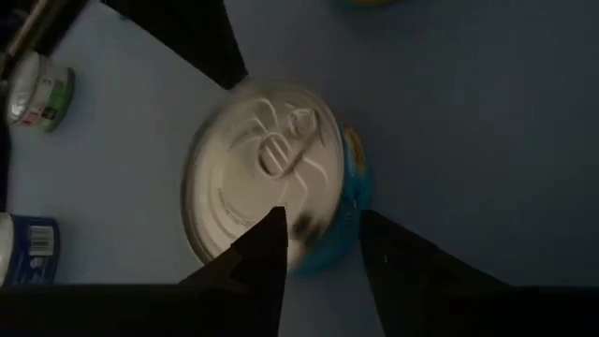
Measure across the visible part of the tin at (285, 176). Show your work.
Actual span ~ 8.9 cm
Endpoints: (185, 165), (370, 186)
Apparent span = sqrt((370 - 185)**2 + (186 - 165)**2) = 186 px
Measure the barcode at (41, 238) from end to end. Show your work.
Actual span ~ 2.6 cm
Endpoints: (41, 256), (42, 227)
Apparent span = sqrt((42 - 41)**2 + (256 - 227)**2) = 29 px
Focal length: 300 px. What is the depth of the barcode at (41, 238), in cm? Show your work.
Depth = focal length * actual span / apparent span = 300 * 2.6 / 29 = 26.9 cm
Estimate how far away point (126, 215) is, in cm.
22.6
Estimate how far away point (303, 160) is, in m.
0.117
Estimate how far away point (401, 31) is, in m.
0.139
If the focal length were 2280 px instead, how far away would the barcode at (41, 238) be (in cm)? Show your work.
Depth = focal length * actual span / apparent span = 2280 * 2.6 / 29 = 204.4 cm
